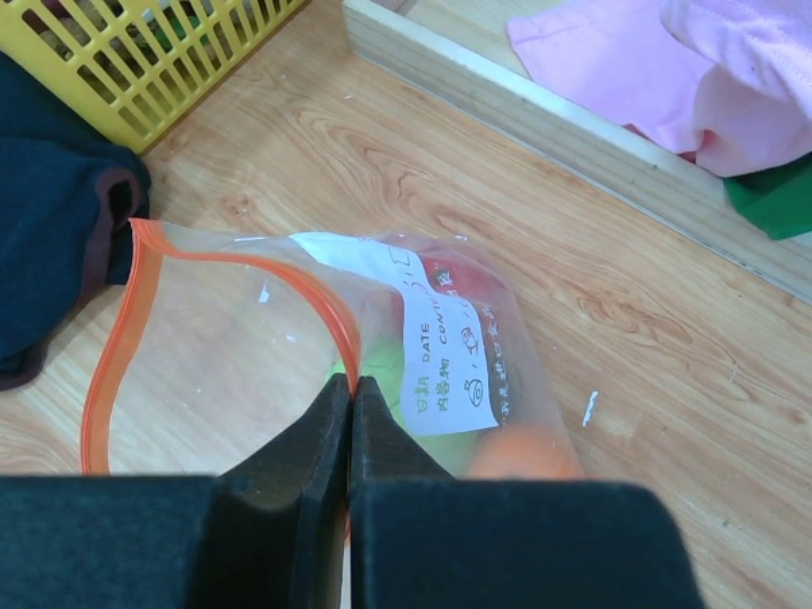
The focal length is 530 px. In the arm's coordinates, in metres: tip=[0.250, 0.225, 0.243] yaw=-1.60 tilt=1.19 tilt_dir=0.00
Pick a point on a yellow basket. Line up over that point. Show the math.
Yellow basket: at (130, 64)
Going straight down, the gripper lands at: (391, 453)
Offset right in the image ≈ -0.188 m
Offset up in the image ≈ 0.276 m
Image right, in the arm's axes = (cos(yaw), sin(yaw)) = (cos(-1.60), sin(-1.60)) = (-0.029, -1.000)
Image up, in the arm's axes = (-sin(yaw), cos(yaw)) = (1.000, -0.029)
Move = offset right · image right + offset up · image up = -0.188 · (-0.029, -1.000) + 0.276 · (1.000, -0.029) = (0.281, 0.180) m
New position = tip + move = (0.250, 0.225) + (0.281, 0.180) = (0.531, 0.405) m
Distance to move = √(0.281² + 0.180²) = 0.334 m
Already lined up (within 0.02 m)? 0.334 ≥ 0.02, so no
